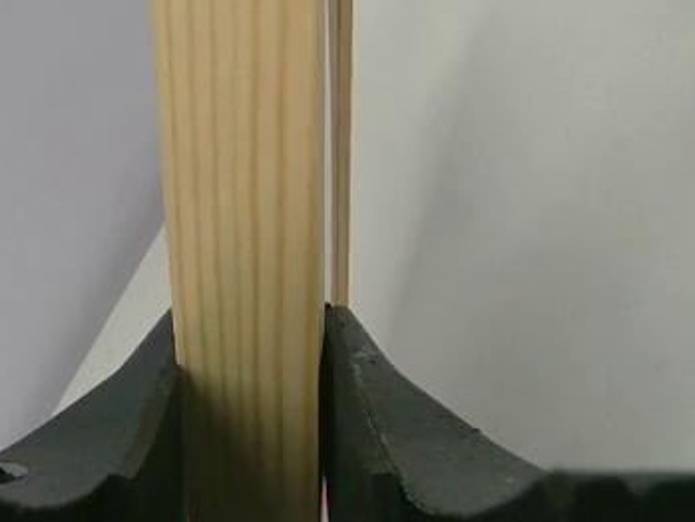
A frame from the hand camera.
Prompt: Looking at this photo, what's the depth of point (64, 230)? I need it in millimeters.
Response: 686

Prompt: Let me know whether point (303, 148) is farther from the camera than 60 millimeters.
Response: Yep

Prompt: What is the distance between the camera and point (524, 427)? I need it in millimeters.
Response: 492

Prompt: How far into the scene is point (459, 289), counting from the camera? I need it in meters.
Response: 0.536

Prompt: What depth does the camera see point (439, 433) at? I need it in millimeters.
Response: 90

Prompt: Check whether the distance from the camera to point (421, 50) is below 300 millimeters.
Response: Nope

